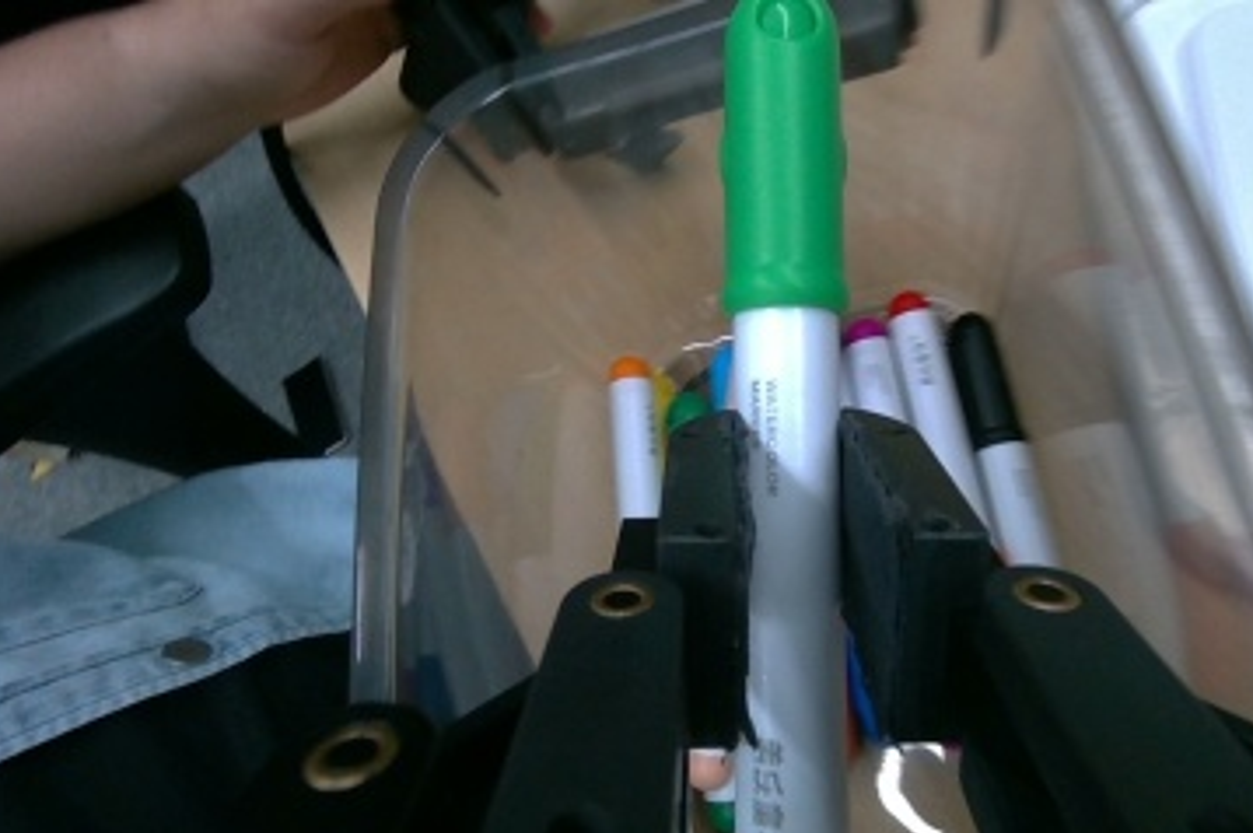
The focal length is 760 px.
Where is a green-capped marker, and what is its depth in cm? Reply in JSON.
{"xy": [782, 162], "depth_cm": 10.0}
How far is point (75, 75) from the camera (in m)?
0.290
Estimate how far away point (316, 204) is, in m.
0.365
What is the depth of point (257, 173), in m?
1.240
